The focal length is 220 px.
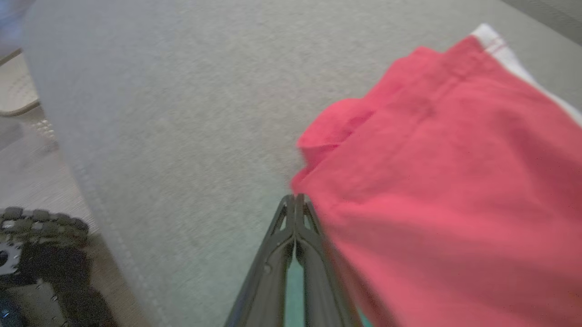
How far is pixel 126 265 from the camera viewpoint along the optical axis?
16.0 centimetres

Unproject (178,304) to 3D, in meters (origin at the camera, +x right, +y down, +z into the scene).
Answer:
(-0.073, 0.092, 0.146)

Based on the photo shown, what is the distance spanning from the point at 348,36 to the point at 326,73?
0.067 m

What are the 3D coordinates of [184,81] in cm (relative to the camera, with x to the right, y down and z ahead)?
(-9.6, -7.4, 20.4)

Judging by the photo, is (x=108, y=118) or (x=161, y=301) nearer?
(x=161, y=301)

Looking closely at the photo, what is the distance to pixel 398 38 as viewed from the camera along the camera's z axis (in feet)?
0.801

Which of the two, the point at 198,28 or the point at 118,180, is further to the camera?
the point at 198,28

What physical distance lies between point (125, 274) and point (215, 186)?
0.089 m

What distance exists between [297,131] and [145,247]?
0.140 metres

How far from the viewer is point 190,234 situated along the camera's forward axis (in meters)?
0.157

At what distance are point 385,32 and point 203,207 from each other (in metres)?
0.259

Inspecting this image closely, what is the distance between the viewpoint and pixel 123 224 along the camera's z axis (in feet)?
0.546

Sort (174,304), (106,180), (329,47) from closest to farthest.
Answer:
(174,304), (106,180), (329,47)

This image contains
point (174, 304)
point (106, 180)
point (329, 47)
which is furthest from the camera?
point (329, 47)

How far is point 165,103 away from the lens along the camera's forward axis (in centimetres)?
19.5

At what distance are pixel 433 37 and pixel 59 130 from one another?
0.379m

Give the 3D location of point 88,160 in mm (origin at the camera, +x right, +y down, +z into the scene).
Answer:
(-169, -2, 186)

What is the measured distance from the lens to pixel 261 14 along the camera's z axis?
25.0 cm

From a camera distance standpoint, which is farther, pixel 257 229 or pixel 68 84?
pixel 68 84

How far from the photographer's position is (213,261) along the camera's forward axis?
15.0cm

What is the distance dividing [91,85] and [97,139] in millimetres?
61

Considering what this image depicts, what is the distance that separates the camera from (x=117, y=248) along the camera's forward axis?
16.4cm

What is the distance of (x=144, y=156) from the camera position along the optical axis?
179 mm
